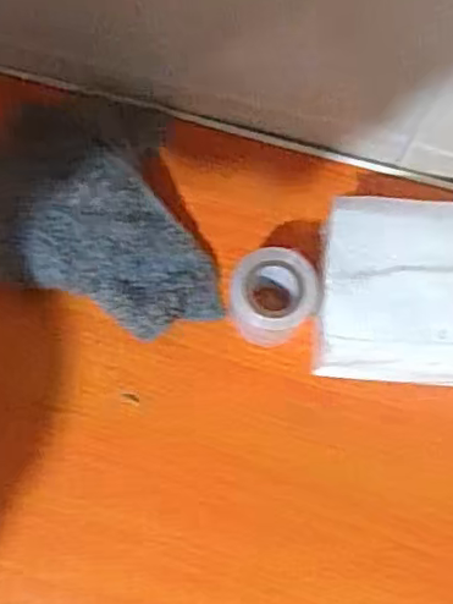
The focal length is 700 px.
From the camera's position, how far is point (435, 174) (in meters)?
0.431

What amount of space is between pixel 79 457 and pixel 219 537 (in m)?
0.088

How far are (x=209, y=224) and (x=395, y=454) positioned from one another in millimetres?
172

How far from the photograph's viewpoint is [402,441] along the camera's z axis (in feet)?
1.280

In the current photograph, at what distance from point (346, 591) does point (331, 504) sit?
4.6cm

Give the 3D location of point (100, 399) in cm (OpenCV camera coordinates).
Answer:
(-7.1, 5.5, 39.4)

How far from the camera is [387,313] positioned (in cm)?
37.2

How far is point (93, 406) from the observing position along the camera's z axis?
0.393 m

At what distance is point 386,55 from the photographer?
1.169 feet

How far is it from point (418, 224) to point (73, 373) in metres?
0.207

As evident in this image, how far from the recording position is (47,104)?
43.4 cm

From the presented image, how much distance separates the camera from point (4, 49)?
43.4 centimetres

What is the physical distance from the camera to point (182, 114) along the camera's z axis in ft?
1.447

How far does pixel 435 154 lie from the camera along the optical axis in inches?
16.33

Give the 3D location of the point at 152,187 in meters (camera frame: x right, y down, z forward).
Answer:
(-0.043, -0.066, 0.409)

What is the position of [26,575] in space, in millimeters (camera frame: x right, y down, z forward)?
(-107, 145, 365)

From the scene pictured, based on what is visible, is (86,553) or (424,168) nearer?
(86,553)

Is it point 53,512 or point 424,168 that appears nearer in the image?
point 53,512

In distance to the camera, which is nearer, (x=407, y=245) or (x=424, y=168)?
(x=407, y=245)

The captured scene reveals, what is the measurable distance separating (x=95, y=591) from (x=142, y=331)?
140mm

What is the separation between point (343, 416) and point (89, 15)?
0.260 meters
